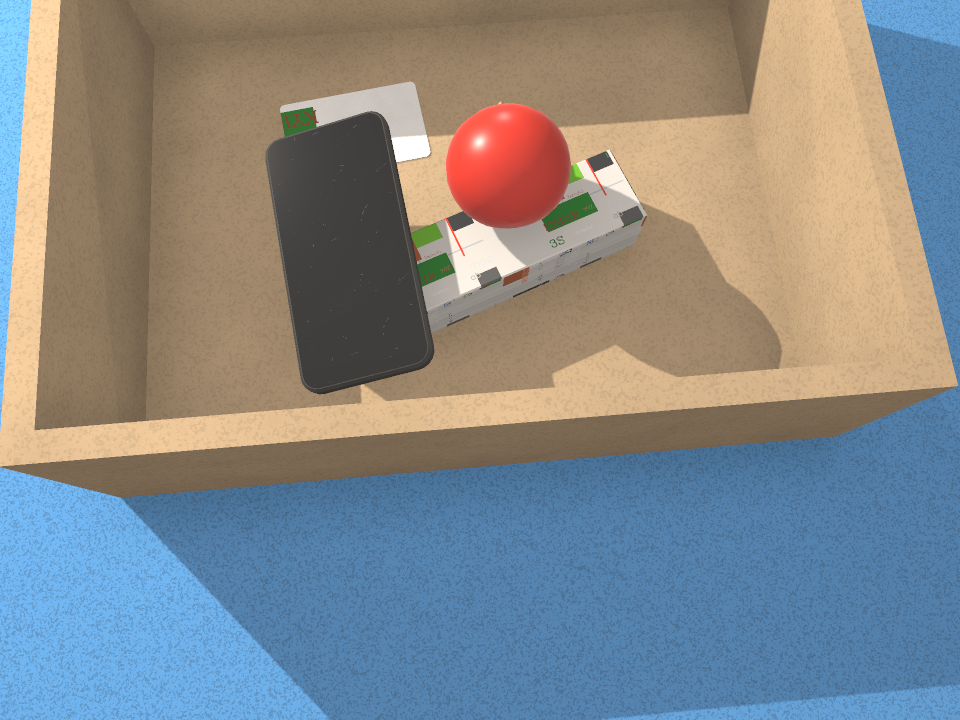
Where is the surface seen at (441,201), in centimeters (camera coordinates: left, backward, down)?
(2.3, -49.2, -9.6)

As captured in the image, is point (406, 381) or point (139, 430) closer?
point (139, 430)

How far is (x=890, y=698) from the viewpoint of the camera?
42.2cm

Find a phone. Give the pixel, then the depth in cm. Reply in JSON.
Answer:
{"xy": [347, 255], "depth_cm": 42.2}

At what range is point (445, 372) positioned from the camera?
1.521 ft

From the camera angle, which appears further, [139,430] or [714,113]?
[714,113]

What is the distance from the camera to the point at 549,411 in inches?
13.33

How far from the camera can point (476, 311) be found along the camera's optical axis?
46.9 centimetres

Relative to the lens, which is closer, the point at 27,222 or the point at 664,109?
the point at 27,222

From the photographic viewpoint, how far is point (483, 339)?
1.539 feet

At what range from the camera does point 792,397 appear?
0.34 metres

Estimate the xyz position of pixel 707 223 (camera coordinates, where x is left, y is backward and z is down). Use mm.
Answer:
(-137, -490, -82)

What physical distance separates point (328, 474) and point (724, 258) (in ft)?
0.86

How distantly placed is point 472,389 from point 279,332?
0.12m

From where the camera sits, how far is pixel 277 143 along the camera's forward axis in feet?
1.46

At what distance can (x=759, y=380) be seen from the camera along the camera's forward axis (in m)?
0.34

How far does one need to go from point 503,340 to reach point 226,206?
0.612 ft

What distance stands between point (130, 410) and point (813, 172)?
0.39 m
